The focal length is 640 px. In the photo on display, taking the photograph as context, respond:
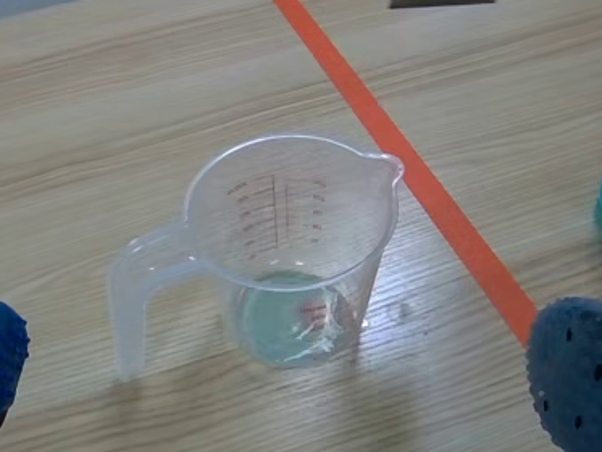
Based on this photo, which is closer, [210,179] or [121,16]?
[210,179]

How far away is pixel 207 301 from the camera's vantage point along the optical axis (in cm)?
35.2

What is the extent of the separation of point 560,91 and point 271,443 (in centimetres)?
33.0

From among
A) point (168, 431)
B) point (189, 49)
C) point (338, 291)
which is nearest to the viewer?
point (338, 291)

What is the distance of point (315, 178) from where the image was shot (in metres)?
0.318

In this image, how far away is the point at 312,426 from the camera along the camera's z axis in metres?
0.303

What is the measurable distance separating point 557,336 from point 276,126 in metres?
0.369

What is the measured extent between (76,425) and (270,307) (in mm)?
120

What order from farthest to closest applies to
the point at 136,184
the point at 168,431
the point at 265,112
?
the point at 265,112, the point at 136,184, the point at 168,431

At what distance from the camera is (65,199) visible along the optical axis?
0.405 m

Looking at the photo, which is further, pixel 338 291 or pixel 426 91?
pixel 426 91

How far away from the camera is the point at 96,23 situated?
54.4cm

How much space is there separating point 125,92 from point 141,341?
0.771ft

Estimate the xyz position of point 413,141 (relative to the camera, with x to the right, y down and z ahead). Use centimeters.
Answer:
(7.4, -5.5, 44.2)

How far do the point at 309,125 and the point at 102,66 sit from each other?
17.8cm

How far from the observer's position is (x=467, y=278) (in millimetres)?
365

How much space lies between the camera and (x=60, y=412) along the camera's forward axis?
30.4 cm

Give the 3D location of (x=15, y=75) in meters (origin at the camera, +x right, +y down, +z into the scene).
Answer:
(-0.227, -0.121, 0.497)

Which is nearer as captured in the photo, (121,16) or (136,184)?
(136,184)

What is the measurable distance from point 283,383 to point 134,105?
0.254 m

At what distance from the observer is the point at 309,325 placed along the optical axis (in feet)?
0.963

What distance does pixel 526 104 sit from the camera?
1.534 feet

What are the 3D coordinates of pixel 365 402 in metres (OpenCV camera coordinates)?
(0.032, 0.088, 0.312)
